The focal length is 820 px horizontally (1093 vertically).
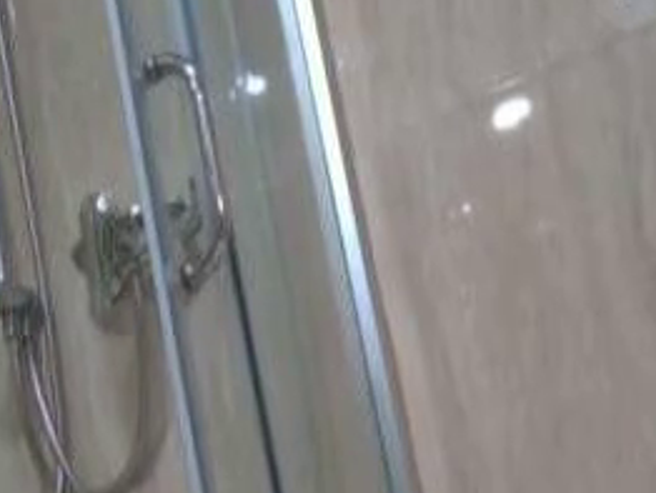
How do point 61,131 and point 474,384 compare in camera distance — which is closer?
point 474,384

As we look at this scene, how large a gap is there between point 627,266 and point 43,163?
76.7 centimetres

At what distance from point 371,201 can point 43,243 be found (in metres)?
0.446

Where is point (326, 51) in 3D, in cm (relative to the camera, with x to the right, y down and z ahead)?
(0.2, -17.9, 104.5)

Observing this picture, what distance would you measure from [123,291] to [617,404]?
0.633 meters

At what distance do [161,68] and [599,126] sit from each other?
1.702 feet

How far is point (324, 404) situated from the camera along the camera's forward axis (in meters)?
0.999

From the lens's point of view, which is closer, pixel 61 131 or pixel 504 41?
pixel 504 41

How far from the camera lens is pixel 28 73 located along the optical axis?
1.184 meters

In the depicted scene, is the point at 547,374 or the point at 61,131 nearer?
the point at 547,374

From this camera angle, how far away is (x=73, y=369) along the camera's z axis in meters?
1.109

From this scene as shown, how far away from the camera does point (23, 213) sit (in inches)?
45.46

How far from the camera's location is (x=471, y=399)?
0.946 metres

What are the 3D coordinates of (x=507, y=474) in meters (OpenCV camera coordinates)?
(0.210, 0.201, 0.921)

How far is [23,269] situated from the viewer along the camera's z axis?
1144mm

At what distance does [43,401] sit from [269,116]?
409mm

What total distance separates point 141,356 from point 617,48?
2.170ft

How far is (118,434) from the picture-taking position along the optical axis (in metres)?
1.078

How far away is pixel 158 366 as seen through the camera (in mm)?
1067

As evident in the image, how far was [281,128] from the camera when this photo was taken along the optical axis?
1.011 metres

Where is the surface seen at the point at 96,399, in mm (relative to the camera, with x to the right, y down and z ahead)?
(-296, 152, 1094)
